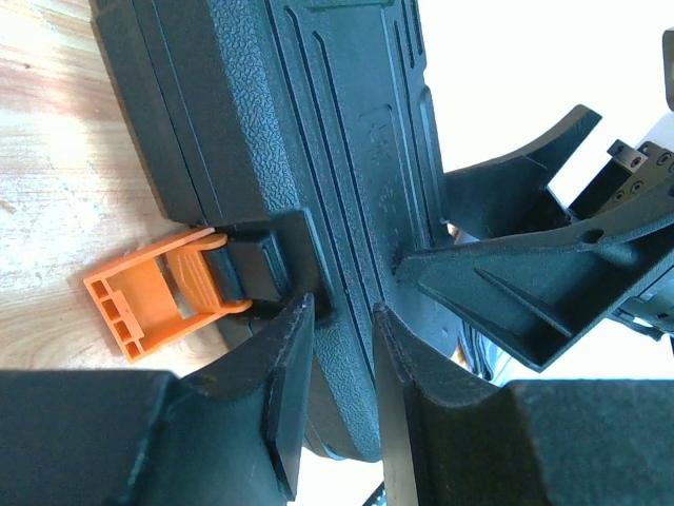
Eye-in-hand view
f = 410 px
nearer item, point (64, 467) vs point (453, 82) = Point (64, 467).
point (78, 284) depth = 0.14 m.
point (78, 284) distance from point (328, 376) = 0.10 m.
estimated depth of point (328, 376) = 0.16 m.
point (57, 94)/point (510, 39) closer to camera = Point (57, 94).
depth reading for point (567, 311) = 0.18 m.
